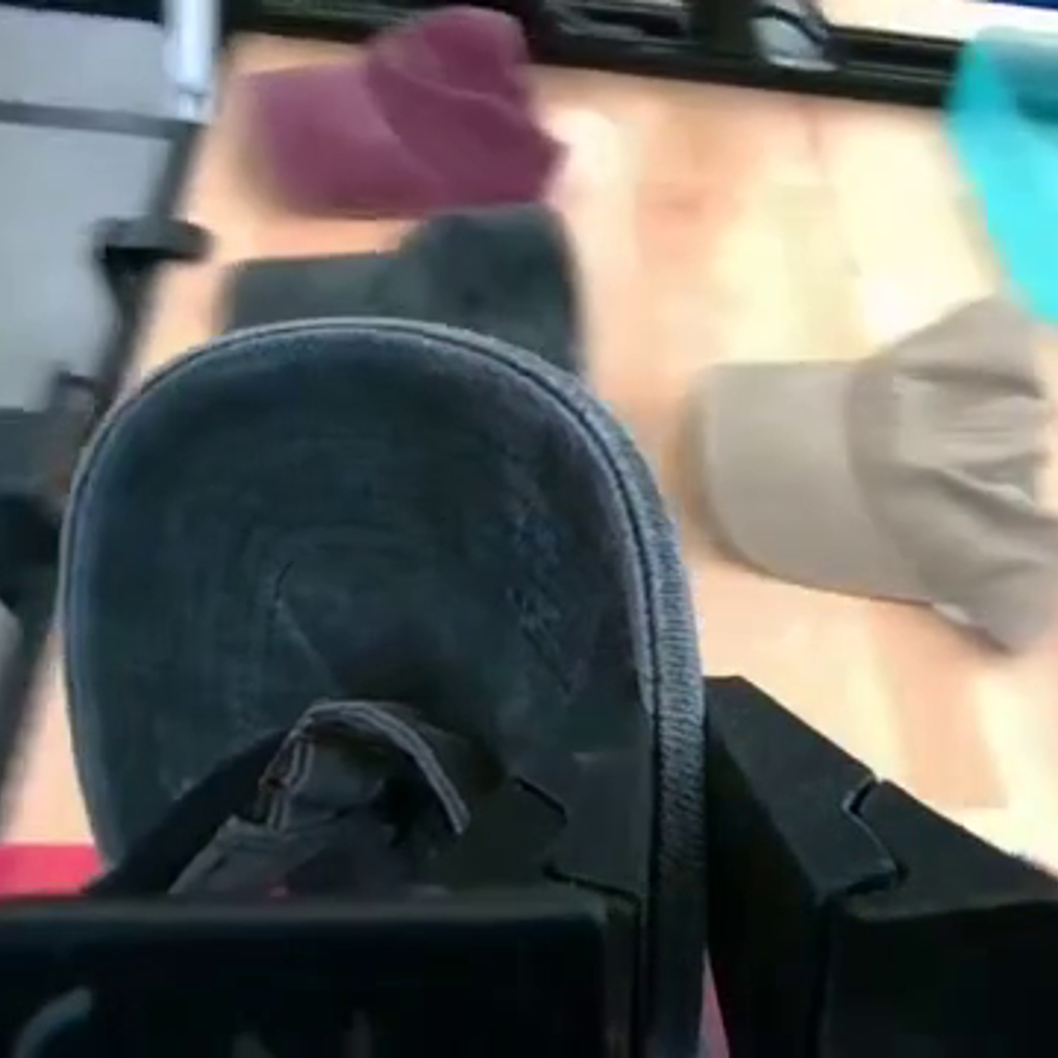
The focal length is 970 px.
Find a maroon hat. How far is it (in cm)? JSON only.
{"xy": [398, 133], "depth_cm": 58.3}
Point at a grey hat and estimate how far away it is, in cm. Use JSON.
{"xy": [371, 527], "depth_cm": 15.2}
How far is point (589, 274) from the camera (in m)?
0.604
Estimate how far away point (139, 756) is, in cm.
16.3
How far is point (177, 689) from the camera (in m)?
0.163
